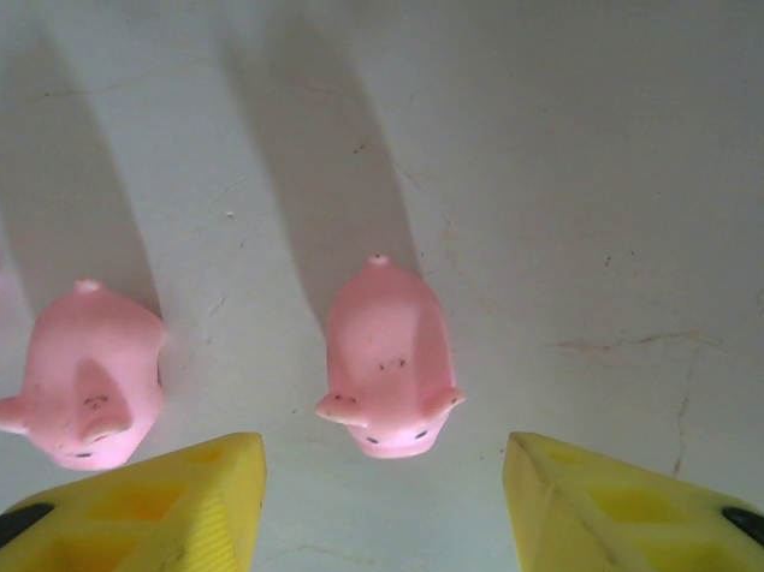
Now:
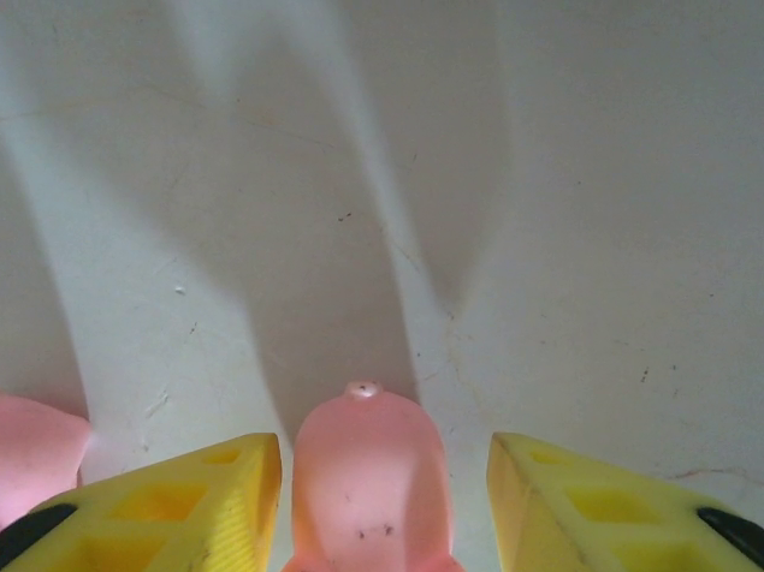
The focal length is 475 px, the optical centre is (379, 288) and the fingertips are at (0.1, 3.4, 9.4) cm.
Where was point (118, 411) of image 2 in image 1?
[185, 314]
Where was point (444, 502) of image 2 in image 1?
[446, 349]
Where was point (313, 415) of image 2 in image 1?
[339, 291]
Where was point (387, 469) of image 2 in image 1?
[400, 316]
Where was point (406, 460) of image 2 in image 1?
[414, 310]
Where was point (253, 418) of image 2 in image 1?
[291, 312]
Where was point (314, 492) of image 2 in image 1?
[344, 338]
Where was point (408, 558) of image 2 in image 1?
[418, 384]
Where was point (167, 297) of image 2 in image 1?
[221, 221]
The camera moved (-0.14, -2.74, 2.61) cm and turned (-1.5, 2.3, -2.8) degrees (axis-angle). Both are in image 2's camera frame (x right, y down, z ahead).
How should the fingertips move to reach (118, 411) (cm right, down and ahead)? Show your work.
Same point in image 1: (185, 314)
Lens distortion: small
With the camera's turn undone = (185, 314) rotated by (1.5, -2.3, 2.8) degrees = (162, 292)
Parallax in y = 292 - 411 = -119 px
Pixels from centre = 292 - 288 = 4 px
Depth = (focal length · move down - pixels from centre · move ahead) / parallax = (475 · (-2.74) - 4 · 2.61) / (-119) = (-1301.5 - 10.44) / (-119) = -1311.94 / (-119) = 11.0 cm
Right of the camera = (x - centre x) · depth / focal length = (118 - 379) · 11.0 / 475 = -6.0 cm
Down from the camera = (y - centre y) · depth / focal length = (411 - 288) · 11.0 / 475 = 2.8 cm
Offset = (right, down, depth) - fingertips = (-6.0, 2.8, 11.0) - (0.1, 3.4, 9.4) = (-6.1, -0.6, 1.6) cm
Between the fingers? no
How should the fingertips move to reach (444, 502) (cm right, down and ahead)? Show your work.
Same point in image 1: (446, 349)
Lens distortion: small
With the camera's turn undone = (446, 349) rotated by (1.5, -2.3, 2.8) degrees = (424, 339)
Parallax in y = 339 - 502 = -163 px
Pixels from centre = 339 - 288 = 51 px
Depth = (focal length · move down - pixels from centre · move ahead) / parallax = (475 · (-2.74) - 51 · 2.61) / (-163) = (-1301.5 - 133.11) / (-163) = -1434.61 / (-163) = 8.8 cm
Right of the camera = (x - centre x) · depth / focal length = (444 - 379) · 8.8 / 475 = 1.2 cm
Down from the camera = (y - centre y) · depth / focal length = (502 - 288) · 8.8 / 475 = 4.0 cm
Offset = (right, down, depth) - fingertips = (1.2, 4.0, 8.8) - (0.1, 3.4, 9.4) = (1.1, 0.6, -0.6) cm
Between the fingers? yes
